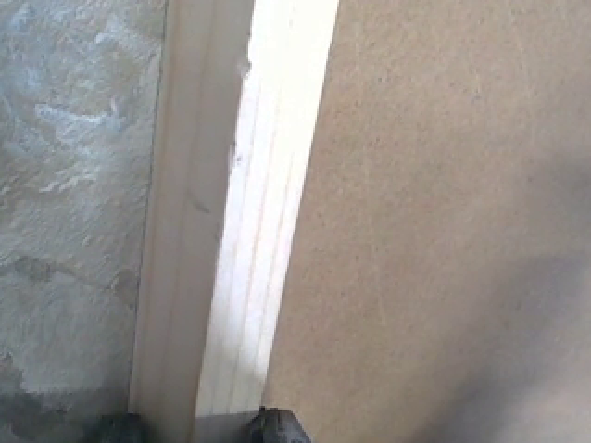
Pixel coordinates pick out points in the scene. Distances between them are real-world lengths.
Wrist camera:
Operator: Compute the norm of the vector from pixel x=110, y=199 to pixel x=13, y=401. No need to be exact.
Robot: The vector from pixel x=110, y=199 to pixel x=13, y=401 has a length of 0.04 meters.
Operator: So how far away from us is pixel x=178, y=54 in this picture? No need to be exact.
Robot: Measured from the camera, pixel x=178, y=54 is 0.12 meters away.
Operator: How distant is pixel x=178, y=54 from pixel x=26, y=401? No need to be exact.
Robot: Straight-line distance, pixel x=26, y=401 to pixel x=178, y=54: 0.06 meters.
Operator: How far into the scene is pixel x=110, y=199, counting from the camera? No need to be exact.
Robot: The estimated depth of pixel x=110, y=199 from the camera is 0.12 meters.
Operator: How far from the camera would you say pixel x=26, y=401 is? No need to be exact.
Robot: Judging by eye, pixel x=26, y=401 is 0.13 meters from the camera.
